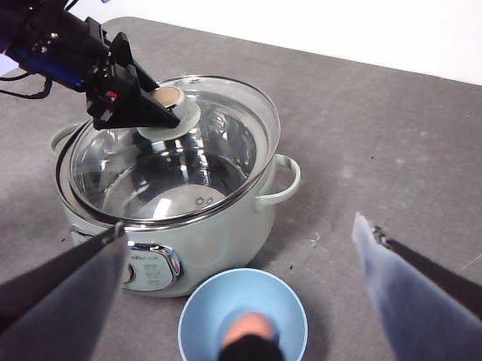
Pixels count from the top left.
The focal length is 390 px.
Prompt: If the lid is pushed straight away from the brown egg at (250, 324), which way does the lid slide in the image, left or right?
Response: left

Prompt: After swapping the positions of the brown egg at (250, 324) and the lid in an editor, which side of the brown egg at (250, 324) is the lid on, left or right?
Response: right

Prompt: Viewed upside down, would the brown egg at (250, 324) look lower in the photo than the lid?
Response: no

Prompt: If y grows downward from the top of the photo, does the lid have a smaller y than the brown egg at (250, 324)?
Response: yes

